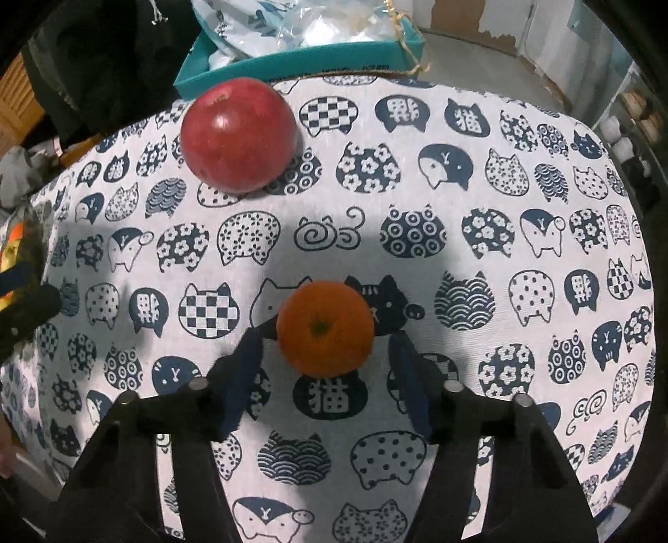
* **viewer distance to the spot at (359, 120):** 15.6 cm
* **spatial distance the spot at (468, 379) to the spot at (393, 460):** 6.1 cm
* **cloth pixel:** (479, 176)
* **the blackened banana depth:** No blackened banana in view
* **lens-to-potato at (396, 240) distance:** Not visible
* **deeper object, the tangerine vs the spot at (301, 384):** The spot at (301, 384)
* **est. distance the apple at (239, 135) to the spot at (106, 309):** 16.3 cm
